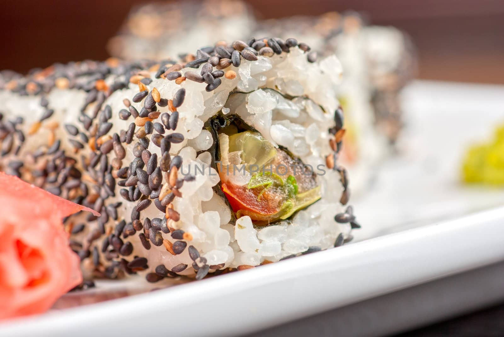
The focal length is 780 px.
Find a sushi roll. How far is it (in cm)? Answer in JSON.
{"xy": [359, 80], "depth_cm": 19.9}
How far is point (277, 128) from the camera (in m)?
0.13
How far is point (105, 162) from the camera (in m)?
0.14
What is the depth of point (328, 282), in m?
0.12
